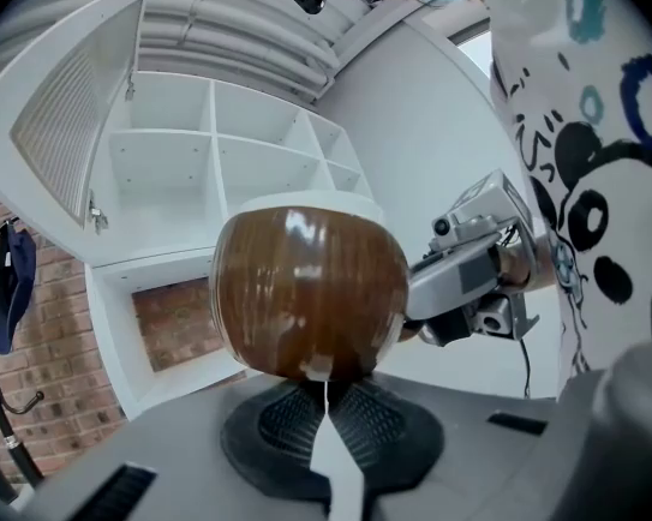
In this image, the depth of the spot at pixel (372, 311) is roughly 0.071 meters.
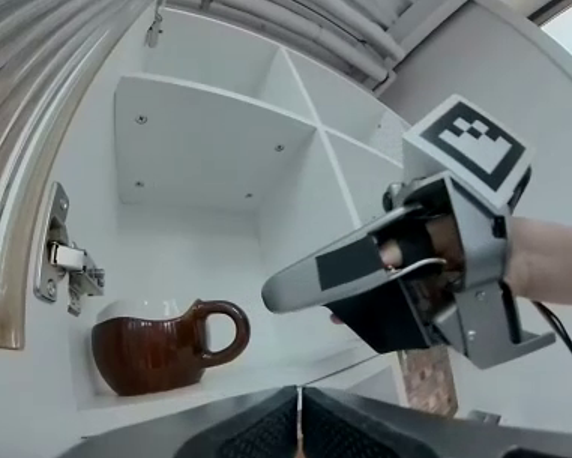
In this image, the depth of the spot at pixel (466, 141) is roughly 0.107 meters.
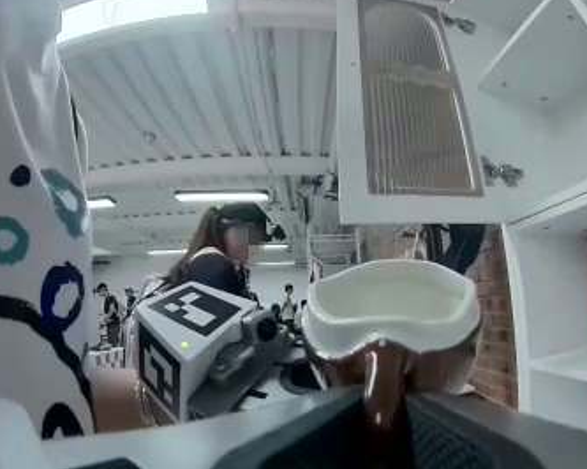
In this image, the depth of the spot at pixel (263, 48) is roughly 1.967 meters.
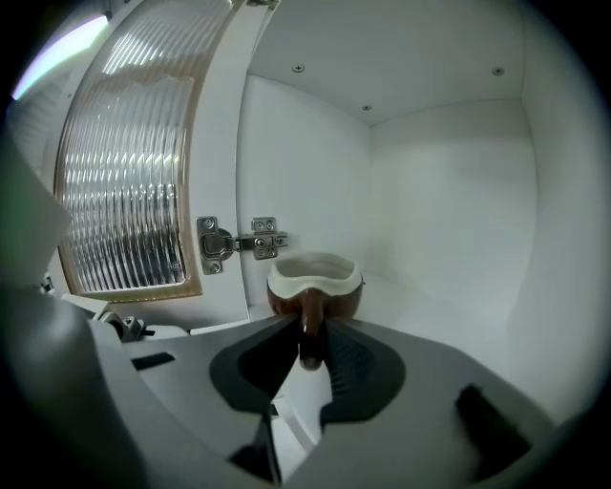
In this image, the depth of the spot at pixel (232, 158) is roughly 0.127 meters.
